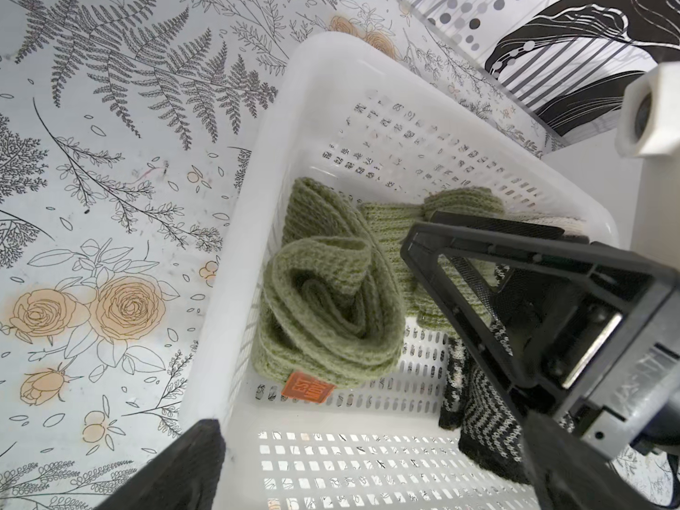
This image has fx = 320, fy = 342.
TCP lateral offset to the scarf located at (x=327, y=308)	Left by 0.023 meters
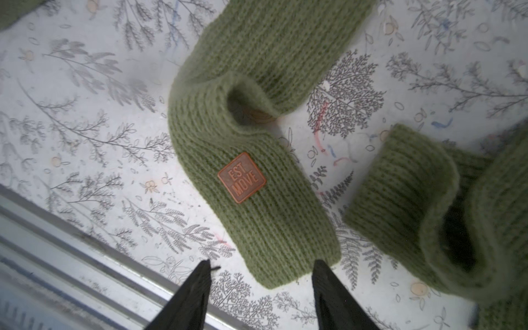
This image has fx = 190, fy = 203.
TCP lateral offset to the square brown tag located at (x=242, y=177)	Left by 0.017 meters
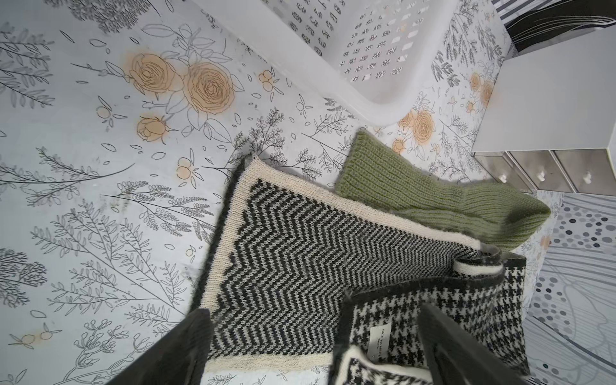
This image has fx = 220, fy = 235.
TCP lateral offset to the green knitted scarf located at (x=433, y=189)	Right by 0.189 meters
